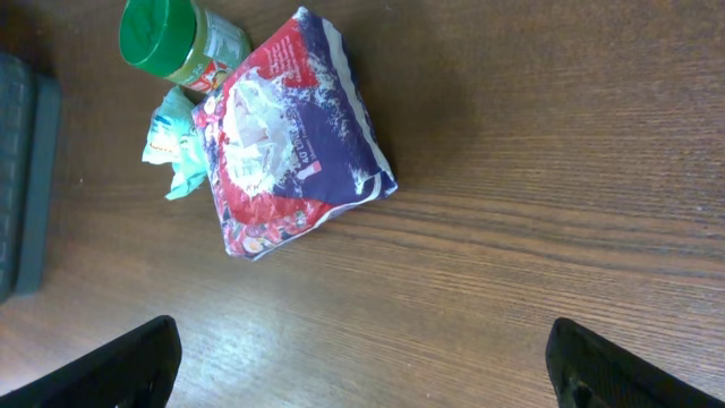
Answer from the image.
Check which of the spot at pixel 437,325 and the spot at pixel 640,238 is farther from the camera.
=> The spot at pixel 437,325 is further away.
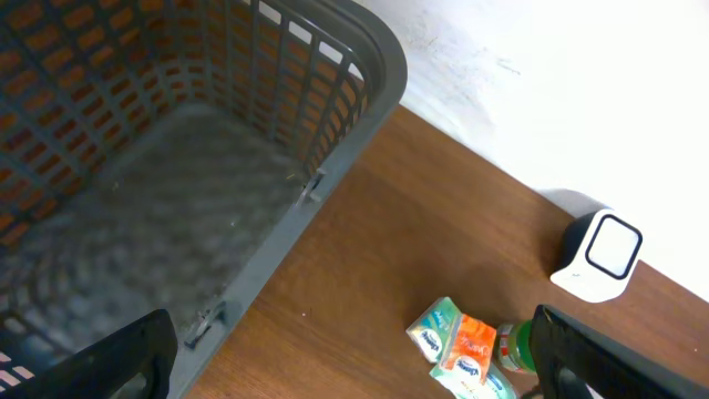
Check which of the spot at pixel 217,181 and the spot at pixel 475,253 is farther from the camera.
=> The spot at pixel 475,253 is further away.
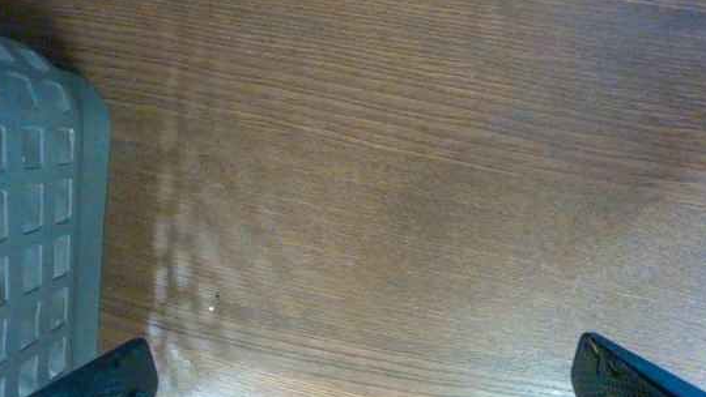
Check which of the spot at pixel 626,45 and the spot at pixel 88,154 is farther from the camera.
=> The spot at pixel 88,154 is further away.
